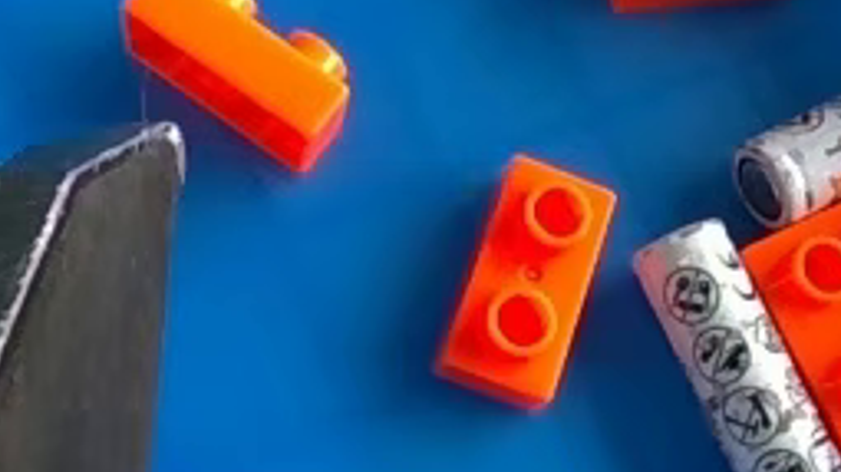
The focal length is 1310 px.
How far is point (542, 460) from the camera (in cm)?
16.8
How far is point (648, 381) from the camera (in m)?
0.174
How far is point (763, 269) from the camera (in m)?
0.171
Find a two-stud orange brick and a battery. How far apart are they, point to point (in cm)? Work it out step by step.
Two-stud orange brick: at (532, 275), depth ≈ 16.6 cm
Battery: at (723, 335), depth ≈ 16.5 cm
Offset across the image ≈ 2.5 cm
Depth offset = 16.6 − 16.5 = 0.1 cm
Total distance = √(offset across the image² + depth offset²) = √(2.5² + 0.1²) = 2.5 cm
